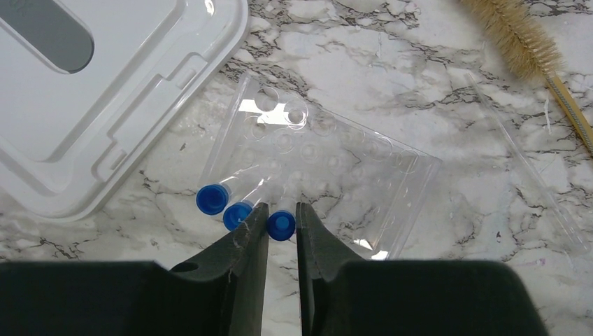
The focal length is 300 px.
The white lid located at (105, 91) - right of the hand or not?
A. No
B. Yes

A. No

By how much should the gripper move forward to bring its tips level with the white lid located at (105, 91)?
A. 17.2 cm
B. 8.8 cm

B. 8.8 cm

